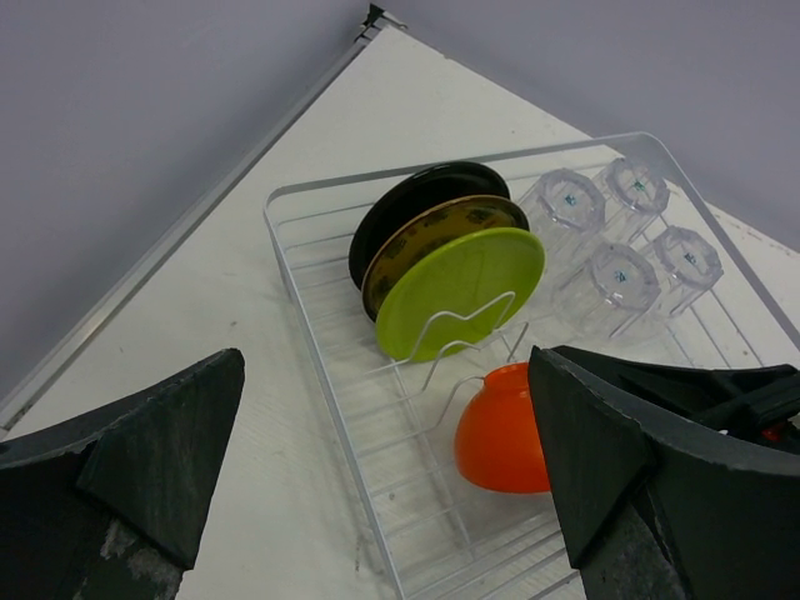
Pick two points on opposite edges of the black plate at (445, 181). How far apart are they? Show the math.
True span ≈ 12.7 cm
Edge pixels: (349, 254), (490, 169)
Span in the image = sqrt((490 - 349)^2 + (254 - 169)^2) = 165 px
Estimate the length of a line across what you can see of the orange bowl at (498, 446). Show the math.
True span ≈ 7.8 cm
Edge pixels: (485, 378), (506, 491)
Span in the image = sqrt((506 - 485)^2 + (491 - 378)^2) = 115 px
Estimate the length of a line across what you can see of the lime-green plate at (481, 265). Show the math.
True span ≈ 14.7 cm
Edge pixels: (380, 347), (539, 240)
Span in the image = sqrt((539 - 380)^2 + (347 - 240)^2) = 192 px
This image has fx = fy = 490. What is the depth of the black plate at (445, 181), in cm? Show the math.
Distance = focal length * true span / span in the image = 490 * 12.7 / 165 = 37.7 cm
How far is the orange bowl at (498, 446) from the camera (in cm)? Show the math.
Distance = focal length * true span / span in the image = 490 * 7.8 / 115 = 33.2 cm
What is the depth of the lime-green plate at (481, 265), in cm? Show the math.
Distance = focal length * true span / span in the image = 490 * 14.7 / 192 = 37.5 cm
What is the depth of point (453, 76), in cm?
63.7
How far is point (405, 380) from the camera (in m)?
0.43
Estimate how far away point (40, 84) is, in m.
0.28
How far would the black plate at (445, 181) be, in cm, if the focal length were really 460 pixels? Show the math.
Distance = focal length * true span / span in the image = 460 * 12.7 / 165 = 35.4 cm
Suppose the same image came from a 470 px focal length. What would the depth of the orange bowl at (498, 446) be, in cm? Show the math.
Distance = focal length * true span / span in the image = 470 * 7.8 / 115 = 31.9 cm
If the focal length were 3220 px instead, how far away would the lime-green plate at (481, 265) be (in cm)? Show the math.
Distance = focal length * true span / span in the image = 3220 * 14.7 / 192 = 246.5 cm
